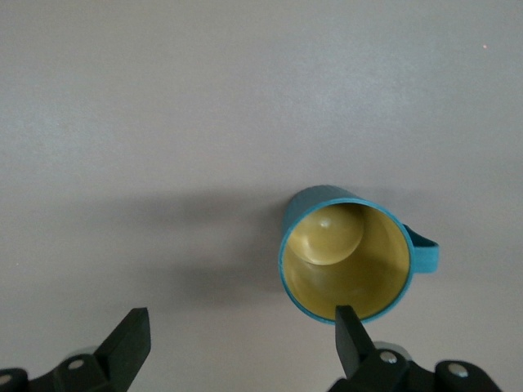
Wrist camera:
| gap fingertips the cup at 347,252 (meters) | 0.146 |
